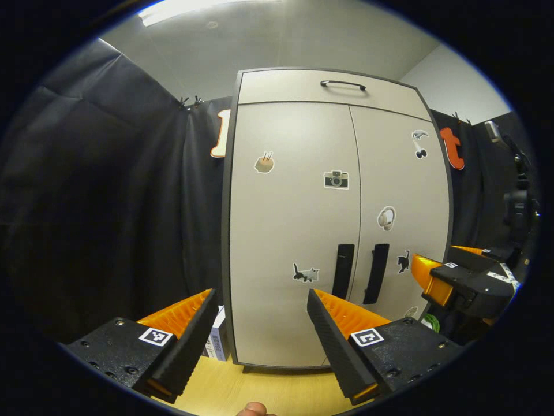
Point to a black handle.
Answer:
<344, 82>
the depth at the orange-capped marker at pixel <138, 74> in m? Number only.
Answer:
Not in view
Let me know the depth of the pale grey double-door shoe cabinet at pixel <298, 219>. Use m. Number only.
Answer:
0.341
